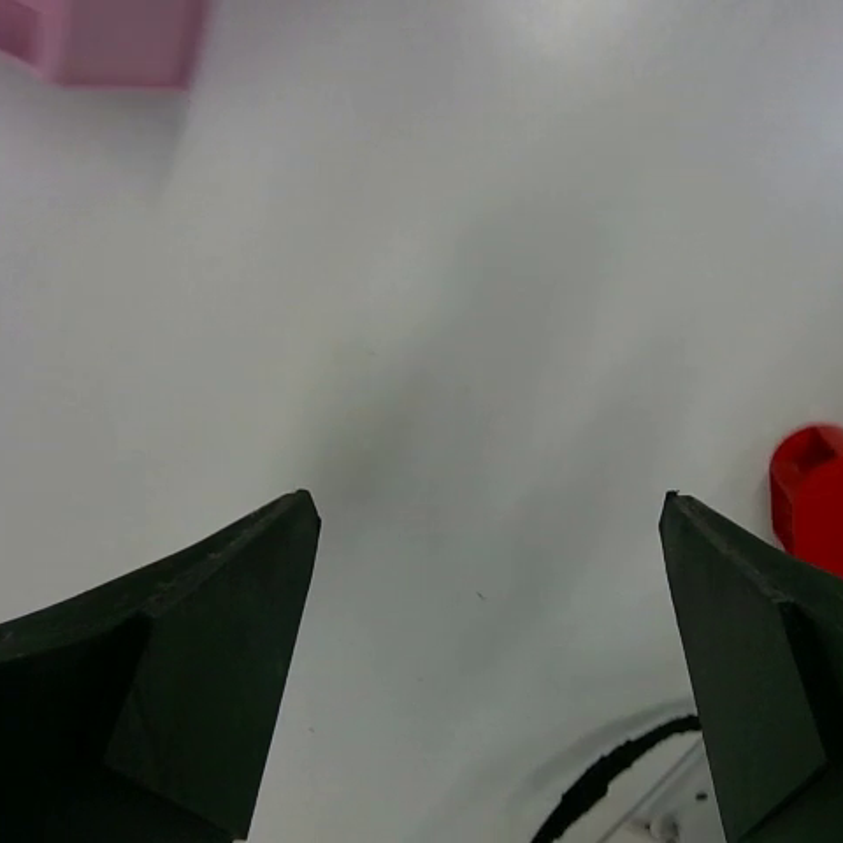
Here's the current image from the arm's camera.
Input: What distance is the narrow pink bin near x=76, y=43 from the robot's fingertips?
[A] 15.7 centimetres
[B] 23.1 centimetres
Output: A
